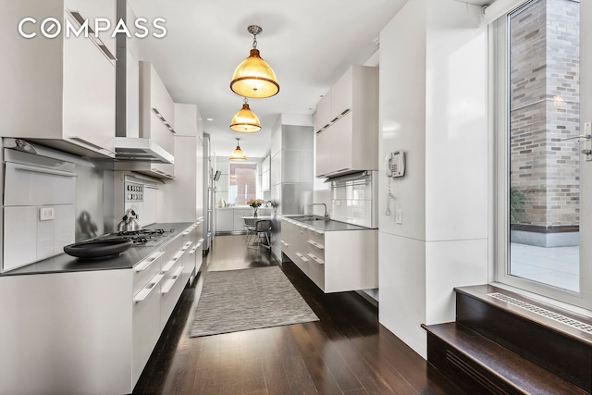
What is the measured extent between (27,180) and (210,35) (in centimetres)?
200

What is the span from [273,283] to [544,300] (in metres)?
2.86

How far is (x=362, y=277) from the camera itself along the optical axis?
2969 millimetres

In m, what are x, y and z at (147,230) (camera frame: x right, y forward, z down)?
(-1.47, 2.74, 0.33)

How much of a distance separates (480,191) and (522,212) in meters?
0.29

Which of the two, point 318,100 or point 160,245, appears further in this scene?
point 318,100

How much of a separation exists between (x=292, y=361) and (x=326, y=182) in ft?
9.74

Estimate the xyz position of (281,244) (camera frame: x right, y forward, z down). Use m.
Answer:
(-0.26, 5.10, 0.87)

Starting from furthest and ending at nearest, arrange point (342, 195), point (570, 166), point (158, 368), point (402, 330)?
point (342, 195), point (402, 330), point (158, 368), point (570, 166)

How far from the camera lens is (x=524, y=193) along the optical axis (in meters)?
1.91

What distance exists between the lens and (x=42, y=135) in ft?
4.44

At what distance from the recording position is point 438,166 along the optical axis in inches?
80.5

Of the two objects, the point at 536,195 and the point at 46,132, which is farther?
the point at 536,195

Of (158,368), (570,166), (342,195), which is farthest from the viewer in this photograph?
(342,195)

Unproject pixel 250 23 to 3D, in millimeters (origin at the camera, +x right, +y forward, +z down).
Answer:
(-420, 2531, -1594)

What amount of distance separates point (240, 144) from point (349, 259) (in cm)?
604

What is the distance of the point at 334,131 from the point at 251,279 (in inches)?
93.5

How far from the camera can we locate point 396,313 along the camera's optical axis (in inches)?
93.7

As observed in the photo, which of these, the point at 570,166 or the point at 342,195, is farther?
the point at 342,195

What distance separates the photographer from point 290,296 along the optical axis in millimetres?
3334

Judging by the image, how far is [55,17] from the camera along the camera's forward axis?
1.34 m

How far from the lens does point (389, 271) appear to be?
2.48 m

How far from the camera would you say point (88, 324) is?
1.46 meters
